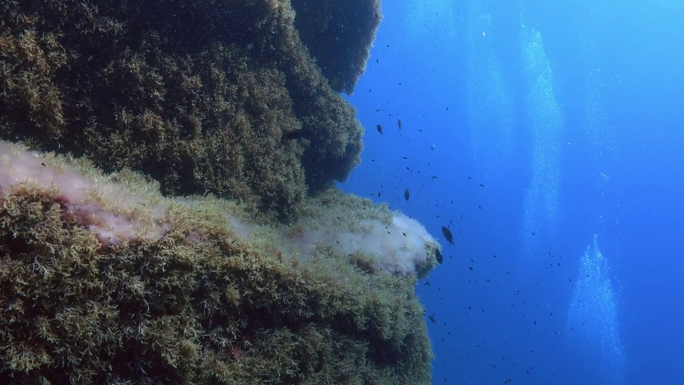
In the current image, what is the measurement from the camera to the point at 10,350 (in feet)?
8.93

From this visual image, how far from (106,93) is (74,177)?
2.06m

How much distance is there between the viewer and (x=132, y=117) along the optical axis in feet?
17.2

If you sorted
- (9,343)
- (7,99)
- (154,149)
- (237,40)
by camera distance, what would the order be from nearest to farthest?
(9,343) → (7,99) → (154,149) → (237,40)

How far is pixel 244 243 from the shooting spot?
13.5ft

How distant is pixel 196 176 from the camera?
5.67 m

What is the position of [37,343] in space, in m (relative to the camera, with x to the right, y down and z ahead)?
(-2.38, 1.18, 2.87)

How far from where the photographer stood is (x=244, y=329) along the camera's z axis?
13.9 ft

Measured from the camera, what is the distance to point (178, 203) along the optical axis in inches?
165

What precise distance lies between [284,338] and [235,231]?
141cm

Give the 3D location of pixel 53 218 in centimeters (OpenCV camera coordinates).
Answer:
(-240, 21, 305)

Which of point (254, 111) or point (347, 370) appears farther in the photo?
point (254, 111)

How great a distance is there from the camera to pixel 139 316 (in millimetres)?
3327

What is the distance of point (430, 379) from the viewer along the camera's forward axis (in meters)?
7.36

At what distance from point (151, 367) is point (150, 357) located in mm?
113

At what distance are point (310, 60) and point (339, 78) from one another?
3424 millimetres

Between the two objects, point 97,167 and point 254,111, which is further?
point 254,111

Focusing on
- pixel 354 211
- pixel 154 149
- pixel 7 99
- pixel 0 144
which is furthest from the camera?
pixel 354 211

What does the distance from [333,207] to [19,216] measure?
6791 millimetres

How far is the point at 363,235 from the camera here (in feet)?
25.6

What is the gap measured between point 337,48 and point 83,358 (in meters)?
10.6

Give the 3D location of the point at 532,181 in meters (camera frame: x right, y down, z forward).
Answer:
(38.51, -2.17, 75.36)

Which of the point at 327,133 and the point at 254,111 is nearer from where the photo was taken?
the point at 254,111
